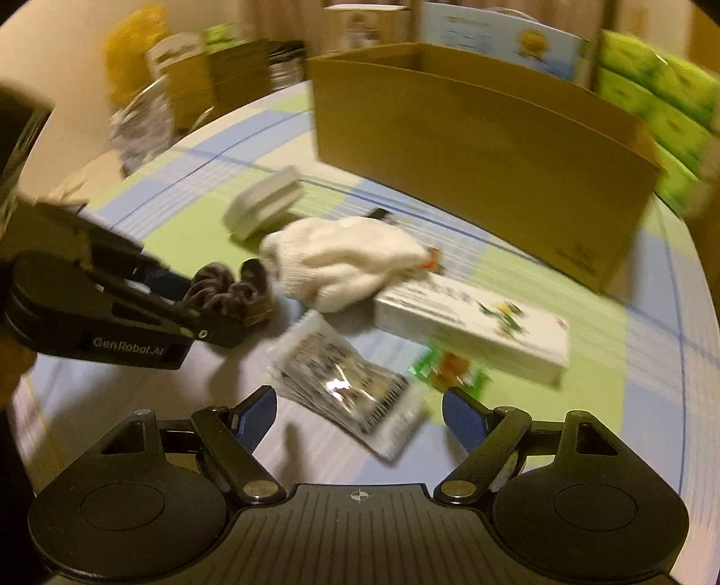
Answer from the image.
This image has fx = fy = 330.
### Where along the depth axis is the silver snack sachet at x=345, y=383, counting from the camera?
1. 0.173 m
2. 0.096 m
1

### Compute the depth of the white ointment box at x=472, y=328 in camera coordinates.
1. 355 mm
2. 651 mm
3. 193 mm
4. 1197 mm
3

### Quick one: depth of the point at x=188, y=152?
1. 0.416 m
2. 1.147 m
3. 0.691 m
1

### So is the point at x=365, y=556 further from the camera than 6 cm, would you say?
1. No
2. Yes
1

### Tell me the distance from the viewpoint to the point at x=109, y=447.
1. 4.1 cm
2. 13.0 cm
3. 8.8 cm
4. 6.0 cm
4

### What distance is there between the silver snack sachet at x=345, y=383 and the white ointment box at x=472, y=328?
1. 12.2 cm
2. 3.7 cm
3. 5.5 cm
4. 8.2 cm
4

